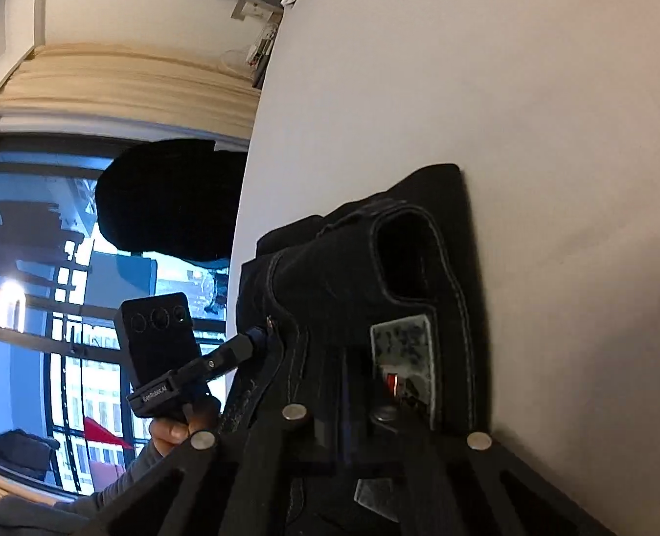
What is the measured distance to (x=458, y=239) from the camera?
0.098 m

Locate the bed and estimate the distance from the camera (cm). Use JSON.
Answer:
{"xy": [540, 132], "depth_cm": 7.1}

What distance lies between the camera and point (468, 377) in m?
0.081

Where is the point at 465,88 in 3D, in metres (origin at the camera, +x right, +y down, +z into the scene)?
(0.056, -0.076, 0.101)

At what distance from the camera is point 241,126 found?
5.084 ft

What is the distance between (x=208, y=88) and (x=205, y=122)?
255 mm

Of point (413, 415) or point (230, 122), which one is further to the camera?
point (230, 122)

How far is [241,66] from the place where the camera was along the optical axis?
5.632ft

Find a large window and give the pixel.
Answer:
[27,279]

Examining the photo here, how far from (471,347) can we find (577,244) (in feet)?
0.148

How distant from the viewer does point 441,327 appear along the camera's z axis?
0.094 meters

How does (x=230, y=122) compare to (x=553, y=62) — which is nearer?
(x=553, y=62)

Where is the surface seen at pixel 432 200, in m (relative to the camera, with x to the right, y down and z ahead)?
(0.039, -0.026, 0.109)

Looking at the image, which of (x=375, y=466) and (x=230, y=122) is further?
(x=230, y=122)

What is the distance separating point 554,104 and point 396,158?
0.082m

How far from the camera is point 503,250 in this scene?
0.266 feet

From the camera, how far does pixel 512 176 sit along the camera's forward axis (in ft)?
0.264

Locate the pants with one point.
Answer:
(345,255)

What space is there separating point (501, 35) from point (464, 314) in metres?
0.117

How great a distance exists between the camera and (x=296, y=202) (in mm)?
251
